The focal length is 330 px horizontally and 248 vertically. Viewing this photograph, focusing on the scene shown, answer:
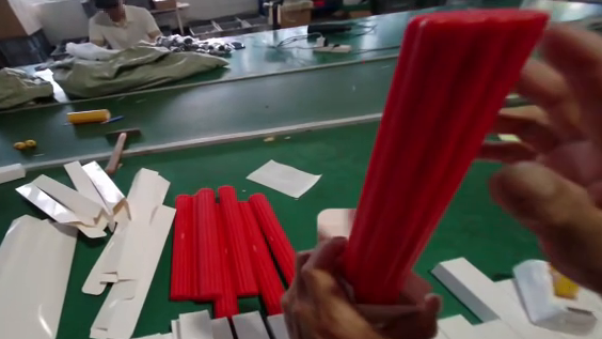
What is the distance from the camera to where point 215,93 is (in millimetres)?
1486

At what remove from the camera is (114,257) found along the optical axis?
574mm

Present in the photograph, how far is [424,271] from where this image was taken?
0.688 m

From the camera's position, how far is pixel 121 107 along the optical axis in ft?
4.134

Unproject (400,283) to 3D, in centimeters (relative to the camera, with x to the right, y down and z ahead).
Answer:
(5.6, 9.2, 22.7)

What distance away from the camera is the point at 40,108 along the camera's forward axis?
1.323 metres

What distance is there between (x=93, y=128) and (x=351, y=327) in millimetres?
1239

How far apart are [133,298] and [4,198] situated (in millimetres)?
591

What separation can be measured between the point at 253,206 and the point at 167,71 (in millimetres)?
1167

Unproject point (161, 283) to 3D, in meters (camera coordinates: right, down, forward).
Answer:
(-0.260, 0.288, 0.576)

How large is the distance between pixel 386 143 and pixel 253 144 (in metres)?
0.855

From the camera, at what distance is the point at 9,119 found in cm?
119.7

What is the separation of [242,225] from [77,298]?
0.370 metres

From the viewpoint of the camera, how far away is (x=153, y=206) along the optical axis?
66.5cm

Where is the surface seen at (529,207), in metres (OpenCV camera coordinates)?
(0.076, 0.018, 0.143)

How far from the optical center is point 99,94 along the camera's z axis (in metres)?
1.321

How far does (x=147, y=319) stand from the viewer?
515 millimetres
